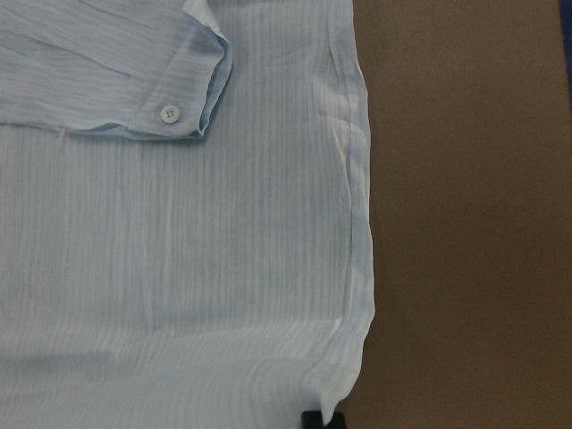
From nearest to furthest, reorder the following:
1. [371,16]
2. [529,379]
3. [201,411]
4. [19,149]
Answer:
[201,411]
[529,379]
[371,16]
[19,149]

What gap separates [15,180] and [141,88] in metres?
0.113

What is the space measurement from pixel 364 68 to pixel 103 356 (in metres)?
0.253

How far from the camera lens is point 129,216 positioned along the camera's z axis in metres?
0.280

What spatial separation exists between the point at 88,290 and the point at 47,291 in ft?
0.100

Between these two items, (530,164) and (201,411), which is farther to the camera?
(530,164)

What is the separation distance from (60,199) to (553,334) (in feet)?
1.065

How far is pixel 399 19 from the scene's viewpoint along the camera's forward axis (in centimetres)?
26.4

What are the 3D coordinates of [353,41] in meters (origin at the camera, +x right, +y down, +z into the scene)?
(0.042, -0.110, 0.264)

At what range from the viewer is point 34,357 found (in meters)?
0.278

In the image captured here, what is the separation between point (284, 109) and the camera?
0.879ft

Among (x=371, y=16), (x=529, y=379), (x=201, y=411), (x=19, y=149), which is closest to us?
(x=201, y=411)

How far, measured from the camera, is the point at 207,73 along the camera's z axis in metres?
0.277

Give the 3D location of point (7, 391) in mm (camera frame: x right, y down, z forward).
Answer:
(-190, 121, 279)

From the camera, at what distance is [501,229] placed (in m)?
0.245

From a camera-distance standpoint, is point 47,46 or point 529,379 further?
point 47,46

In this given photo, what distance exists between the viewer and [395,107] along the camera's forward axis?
26.0 centimetres

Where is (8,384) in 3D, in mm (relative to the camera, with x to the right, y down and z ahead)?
(-190, 117, 279)

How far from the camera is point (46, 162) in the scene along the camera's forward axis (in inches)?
11.47

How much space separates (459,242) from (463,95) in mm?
91

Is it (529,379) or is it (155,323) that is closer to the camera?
(529,379)

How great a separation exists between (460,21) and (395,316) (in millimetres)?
188

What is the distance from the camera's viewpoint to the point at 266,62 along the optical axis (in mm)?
272
